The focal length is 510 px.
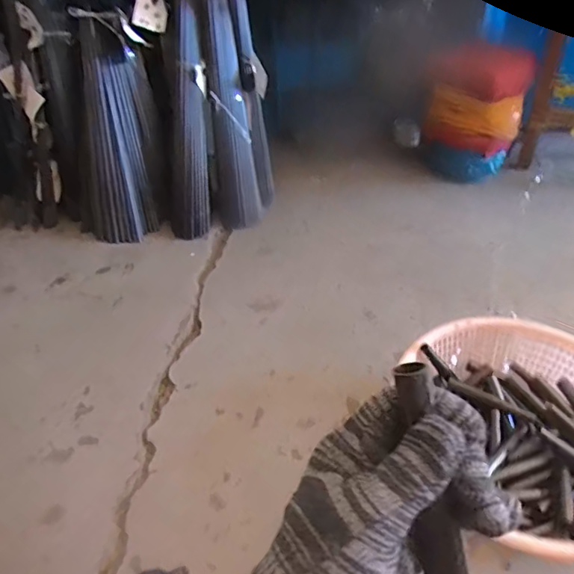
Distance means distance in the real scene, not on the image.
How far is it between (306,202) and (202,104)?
15.28 inches

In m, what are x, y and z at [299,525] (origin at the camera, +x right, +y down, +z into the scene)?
(0.005, 0.105, 0.224)

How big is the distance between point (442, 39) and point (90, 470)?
1471 millimetres

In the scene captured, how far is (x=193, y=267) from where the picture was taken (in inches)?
48.83

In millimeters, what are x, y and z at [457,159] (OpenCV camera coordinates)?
(498, -373, 1489)

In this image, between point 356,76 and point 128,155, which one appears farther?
point 356,76

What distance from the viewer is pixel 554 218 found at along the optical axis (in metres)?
1.319

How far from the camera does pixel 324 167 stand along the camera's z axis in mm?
1837

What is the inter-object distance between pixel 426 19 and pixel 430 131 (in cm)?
33.8

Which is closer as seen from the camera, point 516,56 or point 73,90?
point 73,90

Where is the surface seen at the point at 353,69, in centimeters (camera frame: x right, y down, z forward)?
(22.4, -72.7, 170.2)

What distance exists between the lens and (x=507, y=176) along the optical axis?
4.922 ft

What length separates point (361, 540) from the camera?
0.685 feet

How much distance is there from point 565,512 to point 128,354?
820 mm

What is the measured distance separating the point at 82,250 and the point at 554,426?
112.2cm

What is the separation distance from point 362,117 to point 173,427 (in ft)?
4.117

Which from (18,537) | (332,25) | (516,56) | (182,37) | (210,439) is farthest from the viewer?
(332,25)

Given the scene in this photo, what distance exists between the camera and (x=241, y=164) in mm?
1366

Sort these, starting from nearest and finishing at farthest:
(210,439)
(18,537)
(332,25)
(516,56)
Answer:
(18,537) → (210,439) → (516,56) → (332,25)

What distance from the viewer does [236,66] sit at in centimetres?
127.7

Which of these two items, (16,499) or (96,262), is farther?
(96,262)

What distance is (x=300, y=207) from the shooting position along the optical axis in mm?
1442

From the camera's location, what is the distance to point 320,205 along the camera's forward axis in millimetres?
1430
